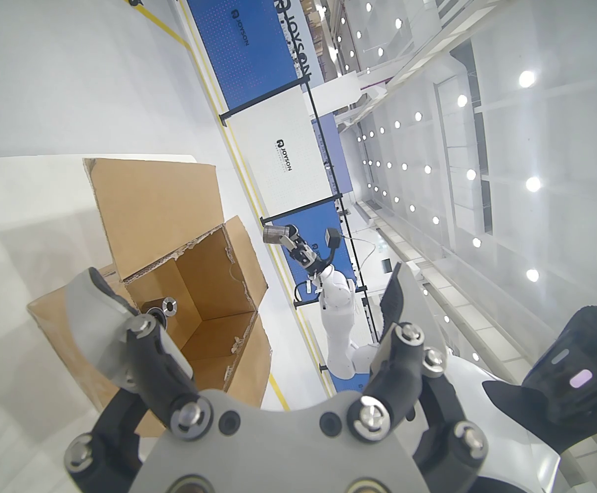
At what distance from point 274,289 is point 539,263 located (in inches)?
190.70

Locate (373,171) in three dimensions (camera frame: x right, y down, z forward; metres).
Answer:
(2.390, -2.370, 7.745)

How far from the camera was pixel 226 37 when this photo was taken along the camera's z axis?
8.673ft

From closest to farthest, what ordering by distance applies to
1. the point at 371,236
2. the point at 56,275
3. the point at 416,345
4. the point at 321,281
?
the point at 416,345 < the point at 56,275 < the point at 321,281 < the point at 371,236

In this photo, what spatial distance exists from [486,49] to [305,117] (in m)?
4.053

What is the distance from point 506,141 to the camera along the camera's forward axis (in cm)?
433.3

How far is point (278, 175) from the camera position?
305.5 centimetres

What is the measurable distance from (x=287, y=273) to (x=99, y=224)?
3.201 meters

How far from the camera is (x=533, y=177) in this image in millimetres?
4047

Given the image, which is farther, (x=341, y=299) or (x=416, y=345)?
(x=341, y=299)

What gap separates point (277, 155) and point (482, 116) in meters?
4.364

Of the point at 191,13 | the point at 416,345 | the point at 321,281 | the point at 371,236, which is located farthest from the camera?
the point at 371,236

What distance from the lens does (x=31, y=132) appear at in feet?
2.680

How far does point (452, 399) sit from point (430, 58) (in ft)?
22.535

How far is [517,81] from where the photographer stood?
3839 millimetres

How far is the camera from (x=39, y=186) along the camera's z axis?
0.298m

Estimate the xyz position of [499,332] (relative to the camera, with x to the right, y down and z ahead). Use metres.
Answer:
(4.319, 1.836, 5.054)

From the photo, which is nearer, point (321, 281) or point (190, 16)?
point (321, 281)

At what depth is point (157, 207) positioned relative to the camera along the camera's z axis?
11.27 inches

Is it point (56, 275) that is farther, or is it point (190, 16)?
point (190, 16)

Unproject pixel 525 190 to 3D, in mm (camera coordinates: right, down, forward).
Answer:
(4023, -1002, 4236)

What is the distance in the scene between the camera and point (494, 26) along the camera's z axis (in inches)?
152.20

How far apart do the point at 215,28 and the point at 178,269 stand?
11.042 ft
